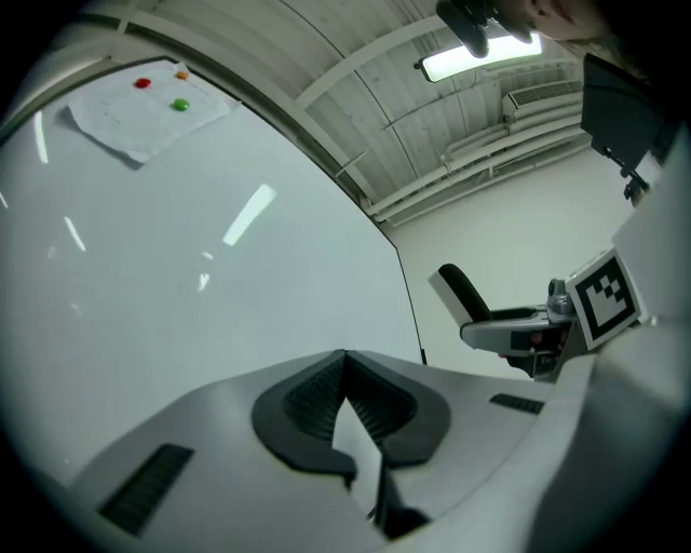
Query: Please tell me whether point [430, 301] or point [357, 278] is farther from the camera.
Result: point [430, 301]
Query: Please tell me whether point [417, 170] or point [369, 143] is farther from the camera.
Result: point [417, 170]
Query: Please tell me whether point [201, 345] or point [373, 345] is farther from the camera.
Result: point [373, 345]
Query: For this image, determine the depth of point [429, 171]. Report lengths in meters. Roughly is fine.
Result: 1.7 meters
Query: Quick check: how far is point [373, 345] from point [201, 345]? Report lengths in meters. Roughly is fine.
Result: 0.3 meters
